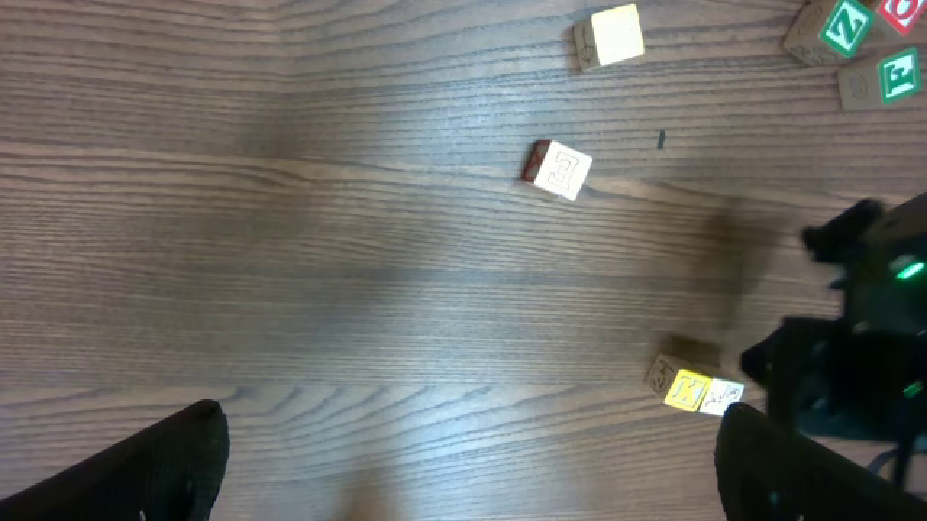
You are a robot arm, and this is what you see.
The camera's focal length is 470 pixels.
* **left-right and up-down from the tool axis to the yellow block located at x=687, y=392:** Right 16.8 cm / down 17.3 cm
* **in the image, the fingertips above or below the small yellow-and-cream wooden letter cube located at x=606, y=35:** Below
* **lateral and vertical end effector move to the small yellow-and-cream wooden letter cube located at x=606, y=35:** Right 8.5 cm / up 7.1 cm
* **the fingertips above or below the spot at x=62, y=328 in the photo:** Below
